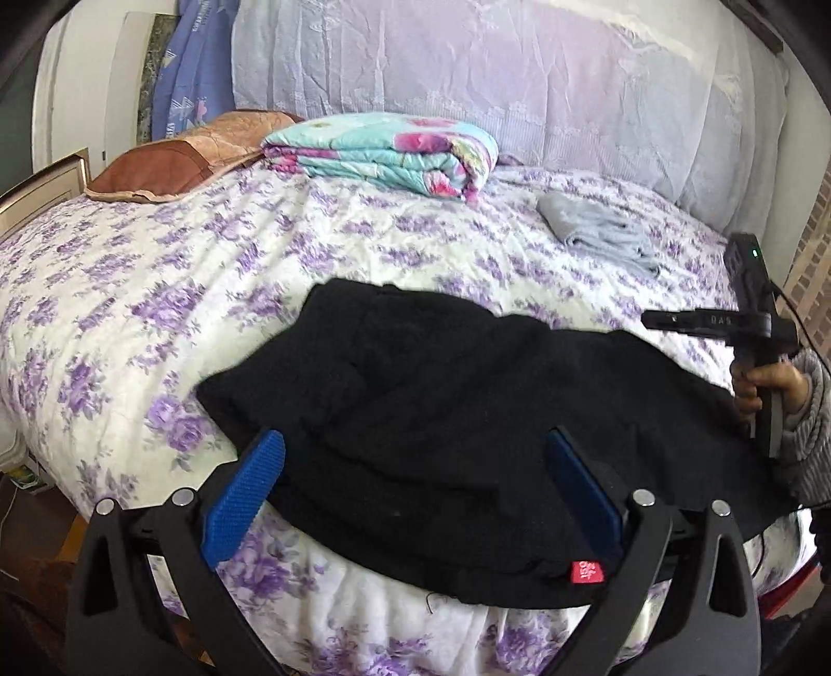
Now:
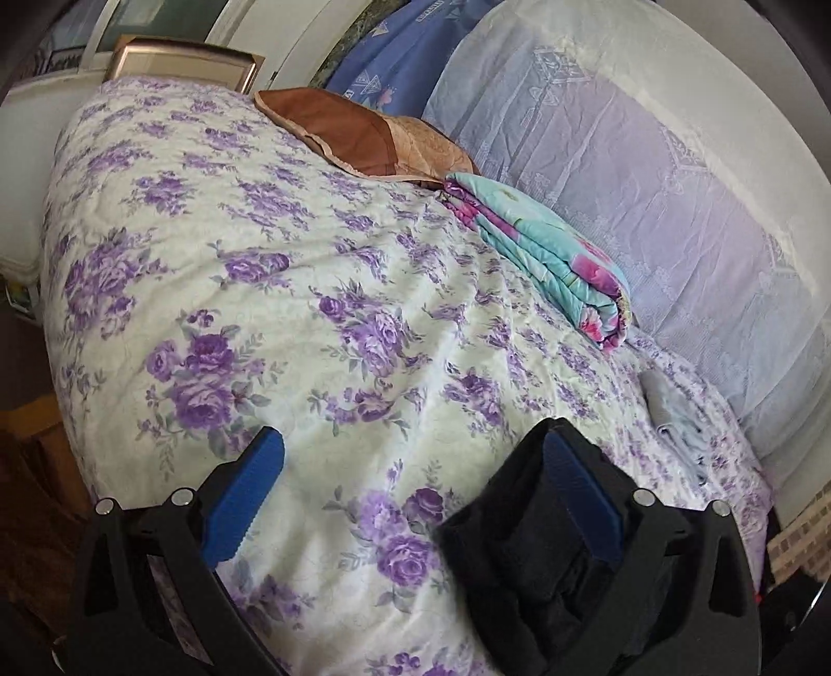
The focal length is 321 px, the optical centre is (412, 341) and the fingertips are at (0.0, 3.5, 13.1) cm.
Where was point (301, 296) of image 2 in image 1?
[119, 314]
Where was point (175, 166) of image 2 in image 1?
[44, 292]
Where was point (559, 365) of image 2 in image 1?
[390, 236]
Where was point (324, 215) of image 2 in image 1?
[148, 249]
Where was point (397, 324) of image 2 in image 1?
[189, 290]
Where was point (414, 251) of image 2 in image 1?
[220, 227]
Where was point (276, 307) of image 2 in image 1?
[104, 330]
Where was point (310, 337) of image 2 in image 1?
[122, 334]
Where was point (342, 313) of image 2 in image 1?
[146, 307]
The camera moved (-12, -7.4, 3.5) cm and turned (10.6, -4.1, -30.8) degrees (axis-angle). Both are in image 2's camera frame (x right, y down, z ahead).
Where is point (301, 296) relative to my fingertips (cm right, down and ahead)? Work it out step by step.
Match in image 1: (119, 314)
Lens distortion: too large to triangulate
Estimated depth ≈ 15.8 cm
Right of the camera ≈ -5.8 cm
Down from the camera ≈ -2.3 cm
From the fingertips = (right, down, depth) − fingertips = (-5.8, -2.3, 15.8) − (0.0, 3.5, 13.1) = (-5.8, -5.8, 2.7) cm
If I closed now, would that point be between the fingertips? no
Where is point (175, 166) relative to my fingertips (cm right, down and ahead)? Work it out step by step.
Match in image 1: (44, 292)
Lens distortion: too large to triangulate
Estimated depth ≈ 17.6 cm
Right of the camera ≈ -19.3 cm
Down from the camera ≈ -14.2 cm
From the fingertips = (right, down, depth) − fingertips = (-19.3, -14.2, 17.6) − (0.0, 3.5, 13.1) = (-19.3, -17.7, 4.5) cm
If I closed now, would that point be between the fingertips? no
